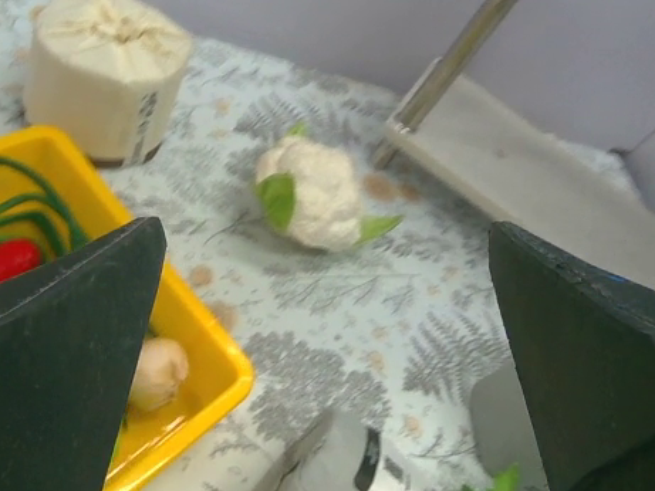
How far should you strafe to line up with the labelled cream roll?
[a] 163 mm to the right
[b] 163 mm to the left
b
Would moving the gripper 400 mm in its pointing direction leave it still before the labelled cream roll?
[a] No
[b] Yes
a
